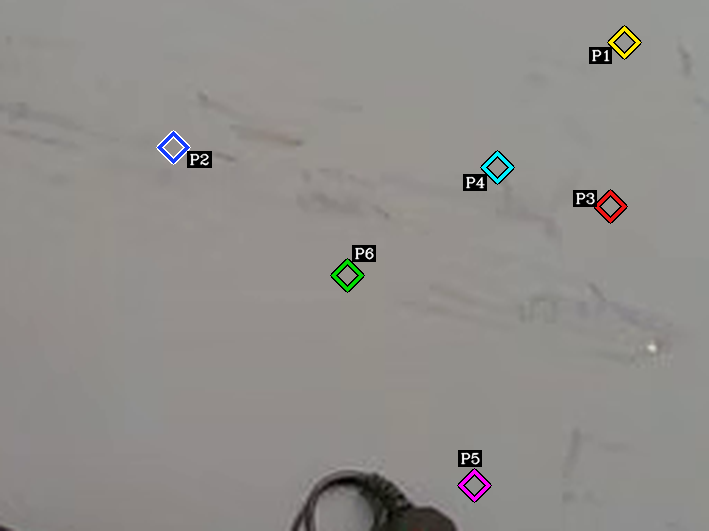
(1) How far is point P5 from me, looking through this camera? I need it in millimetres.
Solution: 406 mm
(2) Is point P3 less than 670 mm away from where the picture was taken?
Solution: yes
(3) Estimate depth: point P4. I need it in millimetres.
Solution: 382 mm
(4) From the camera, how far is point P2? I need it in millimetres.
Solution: 386 mm
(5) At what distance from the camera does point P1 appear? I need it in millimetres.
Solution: 371 mm
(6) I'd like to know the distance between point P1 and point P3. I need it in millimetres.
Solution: 51 mm
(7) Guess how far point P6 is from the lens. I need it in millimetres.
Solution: 392 mm
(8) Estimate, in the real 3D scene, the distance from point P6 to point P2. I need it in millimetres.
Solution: 76 mm
